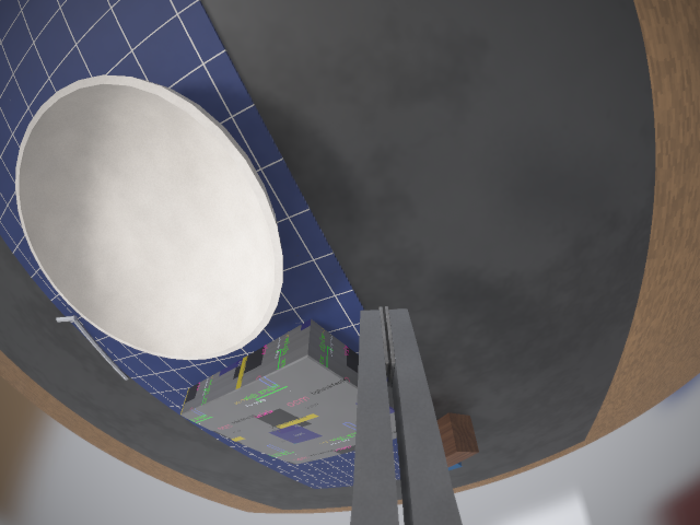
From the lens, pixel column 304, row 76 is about 107 mm away.
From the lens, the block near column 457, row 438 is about 245 mm away.
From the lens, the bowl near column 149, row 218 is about 135 mm away.
